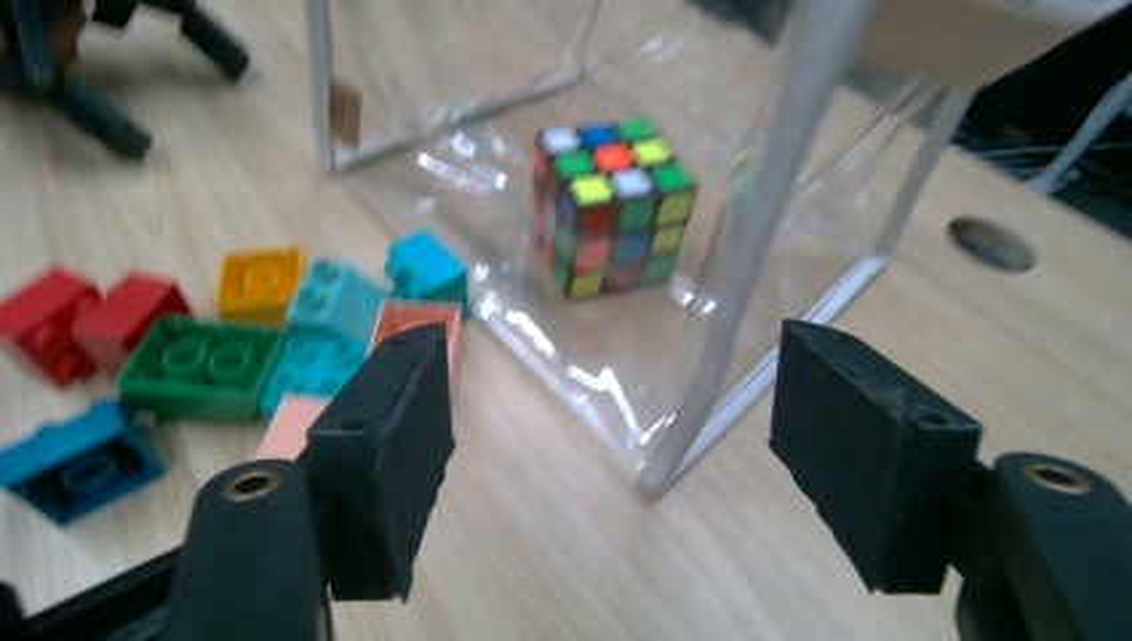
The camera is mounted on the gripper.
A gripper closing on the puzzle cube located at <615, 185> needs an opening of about 0.075 m.
